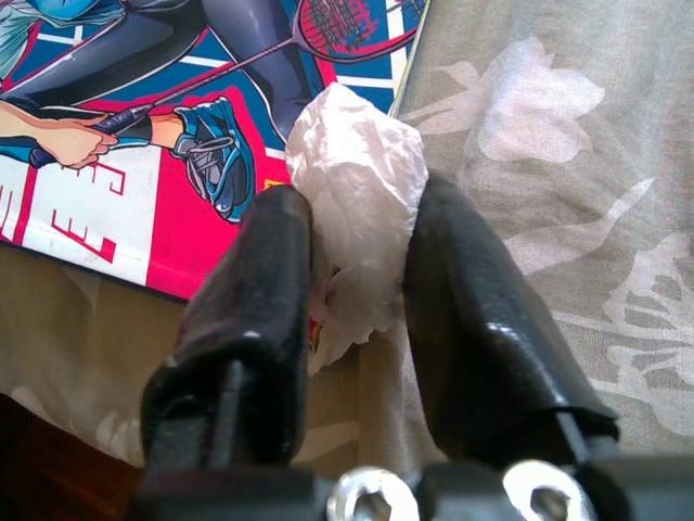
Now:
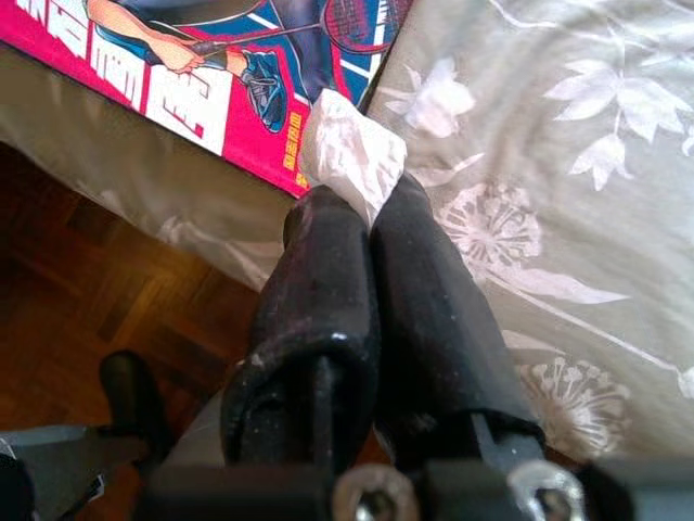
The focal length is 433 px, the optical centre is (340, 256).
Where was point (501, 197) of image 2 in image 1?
out of view
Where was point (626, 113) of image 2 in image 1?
out of view
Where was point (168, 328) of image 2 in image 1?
out of view
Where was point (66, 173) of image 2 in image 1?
out of view
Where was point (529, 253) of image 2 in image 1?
out of view
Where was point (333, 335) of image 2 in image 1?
moved
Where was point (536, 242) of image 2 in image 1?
out of view
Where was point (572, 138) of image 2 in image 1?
out of view
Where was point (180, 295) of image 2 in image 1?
hidden
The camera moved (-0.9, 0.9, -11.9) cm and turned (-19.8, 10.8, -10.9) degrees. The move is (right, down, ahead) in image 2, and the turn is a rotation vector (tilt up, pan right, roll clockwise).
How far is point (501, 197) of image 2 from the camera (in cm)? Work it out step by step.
Match in image 1: out of view, so can't triangulate
Depth by eye: about 23.5 cm
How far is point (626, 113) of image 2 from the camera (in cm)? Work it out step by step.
Match in image 1: out of view, so can't triangulate
Depth by eye: about 23.1 cm
